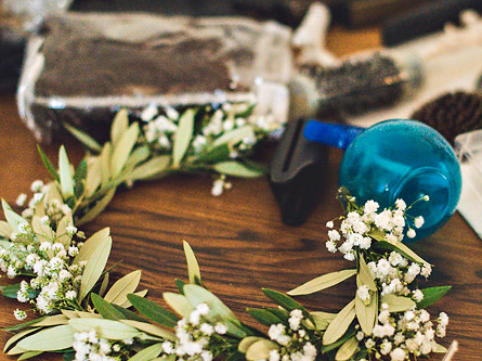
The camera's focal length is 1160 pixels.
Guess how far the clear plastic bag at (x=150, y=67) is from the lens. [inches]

Looks like 33 in.

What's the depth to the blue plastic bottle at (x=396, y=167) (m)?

0.68 m.

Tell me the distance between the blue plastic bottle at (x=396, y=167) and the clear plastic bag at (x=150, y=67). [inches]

I'd say 9 in.

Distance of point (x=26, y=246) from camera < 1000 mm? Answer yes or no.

yes

